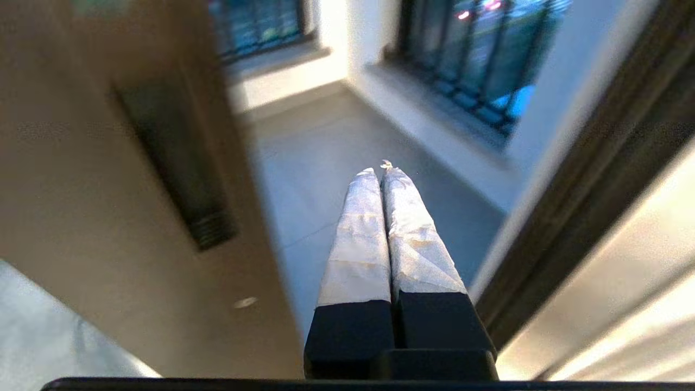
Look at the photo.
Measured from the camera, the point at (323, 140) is 182 cm away.
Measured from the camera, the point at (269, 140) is 181 cm away.
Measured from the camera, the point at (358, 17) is 175 cm away.
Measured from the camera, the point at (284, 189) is 159 cm away.
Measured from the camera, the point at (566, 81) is 103 cm away.
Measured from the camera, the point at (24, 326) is 115 cm away.
